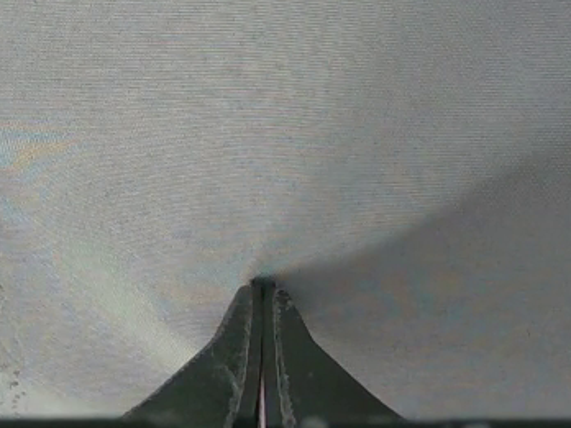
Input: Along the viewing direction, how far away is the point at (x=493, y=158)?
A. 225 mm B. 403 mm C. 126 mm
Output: C
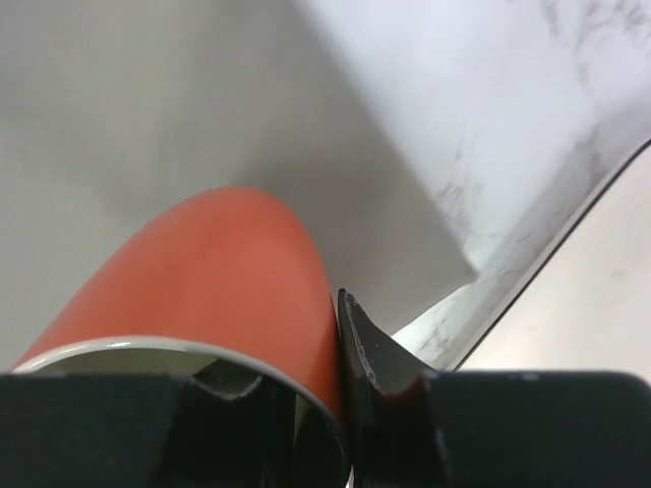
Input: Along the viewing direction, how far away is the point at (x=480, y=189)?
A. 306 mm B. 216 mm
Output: B
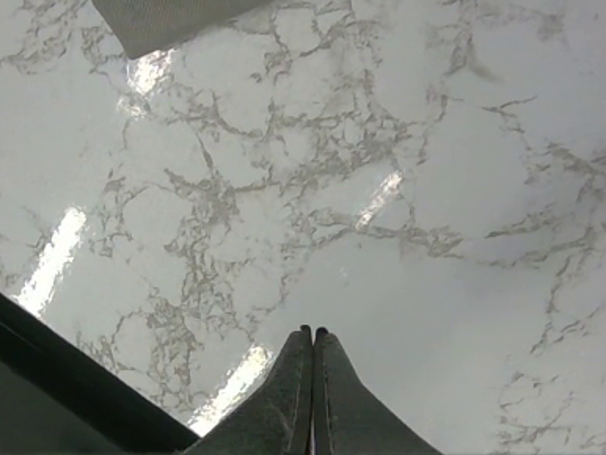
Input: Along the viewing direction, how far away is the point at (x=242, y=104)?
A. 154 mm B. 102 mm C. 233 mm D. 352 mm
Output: C
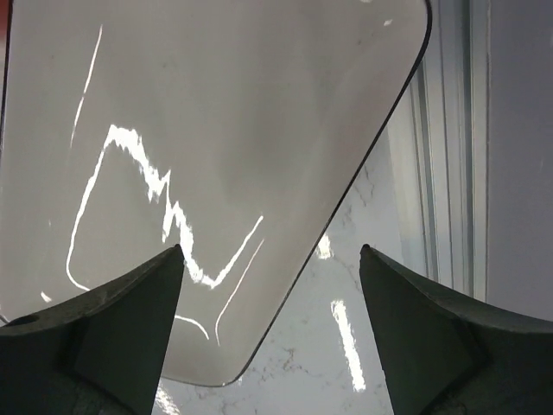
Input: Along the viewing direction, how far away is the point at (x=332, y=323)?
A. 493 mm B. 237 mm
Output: B
